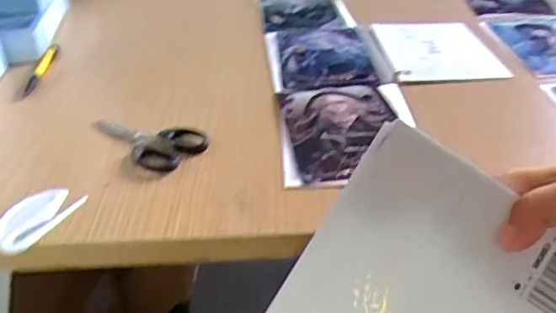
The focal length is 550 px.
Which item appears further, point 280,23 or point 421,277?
point 280,23

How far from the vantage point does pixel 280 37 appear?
0.744m

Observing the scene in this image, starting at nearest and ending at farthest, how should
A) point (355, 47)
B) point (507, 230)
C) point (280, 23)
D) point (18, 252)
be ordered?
point (507, 230) < point (18, 252) < point (355, 47) < point (280, 23)

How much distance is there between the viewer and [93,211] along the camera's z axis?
0.436m

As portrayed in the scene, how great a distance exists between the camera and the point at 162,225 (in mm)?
416

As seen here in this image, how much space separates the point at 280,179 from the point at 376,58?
266 millimetres

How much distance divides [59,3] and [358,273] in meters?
0.752

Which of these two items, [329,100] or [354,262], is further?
[329,100]

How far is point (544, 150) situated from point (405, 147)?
1.258 feet

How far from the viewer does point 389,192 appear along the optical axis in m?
0.286

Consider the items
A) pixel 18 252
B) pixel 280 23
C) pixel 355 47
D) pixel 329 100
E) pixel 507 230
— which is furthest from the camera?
pixel 280 23

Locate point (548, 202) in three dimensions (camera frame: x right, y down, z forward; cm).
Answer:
(13.1, 2.2, 26.6)

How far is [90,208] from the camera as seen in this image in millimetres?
439

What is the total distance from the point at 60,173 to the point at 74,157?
0.024 metres

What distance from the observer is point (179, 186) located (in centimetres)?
45.4

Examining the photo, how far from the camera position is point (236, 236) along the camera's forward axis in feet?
1.327

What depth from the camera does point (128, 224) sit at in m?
0.421

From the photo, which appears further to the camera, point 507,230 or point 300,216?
point 300,216

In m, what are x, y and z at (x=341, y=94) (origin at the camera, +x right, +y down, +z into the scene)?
(0.067, -0.065, 0.577)

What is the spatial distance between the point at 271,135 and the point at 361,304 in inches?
10.66

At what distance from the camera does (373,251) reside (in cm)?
27.9

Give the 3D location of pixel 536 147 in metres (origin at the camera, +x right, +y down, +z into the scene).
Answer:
(0.281, -0.010, 0.595)

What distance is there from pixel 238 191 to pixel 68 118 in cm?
25.9
